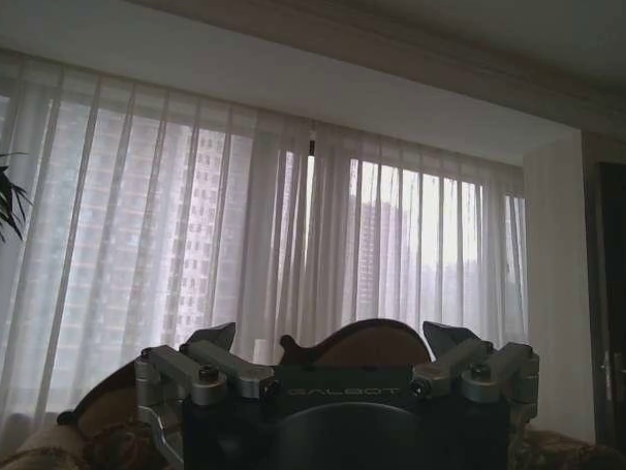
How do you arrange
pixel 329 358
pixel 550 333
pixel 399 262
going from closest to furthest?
pixel 329 358
pixel 550 333
pixel 399 262

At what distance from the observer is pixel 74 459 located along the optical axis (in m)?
1.26

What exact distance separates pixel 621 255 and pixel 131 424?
2387mm

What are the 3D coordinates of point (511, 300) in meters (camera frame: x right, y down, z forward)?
(1.524, 0.499, 3.120)

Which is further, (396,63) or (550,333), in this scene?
(550,333)

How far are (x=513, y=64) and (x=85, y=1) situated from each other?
2029 mm

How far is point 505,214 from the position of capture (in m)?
3.24

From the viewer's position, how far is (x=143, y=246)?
225.7 centimetres

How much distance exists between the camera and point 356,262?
8.933 ft

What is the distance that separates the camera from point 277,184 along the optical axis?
8.529 ft

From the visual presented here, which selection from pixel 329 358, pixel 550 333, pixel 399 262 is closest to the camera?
pixel 329 358

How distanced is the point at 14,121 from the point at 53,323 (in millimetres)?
1096

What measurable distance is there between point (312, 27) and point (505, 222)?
2.24 meters

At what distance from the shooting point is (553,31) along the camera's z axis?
1.91m

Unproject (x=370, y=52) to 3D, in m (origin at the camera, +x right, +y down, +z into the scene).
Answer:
(0.267, -0.852, 1.897)

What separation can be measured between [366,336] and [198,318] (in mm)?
963

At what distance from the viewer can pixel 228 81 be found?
2.16m

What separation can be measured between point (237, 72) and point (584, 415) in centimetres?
252.2

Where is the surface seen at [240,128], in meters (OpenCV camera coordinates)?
(-0.457, -0.670, 2.561)

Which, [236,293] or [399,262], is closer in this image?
[236,293]

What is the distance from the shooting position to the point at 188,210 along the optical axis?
7.797 feet

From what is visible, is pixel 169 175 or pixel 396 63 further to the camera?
pixel 169 175

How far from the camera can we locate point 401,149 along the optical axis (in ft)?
9.79
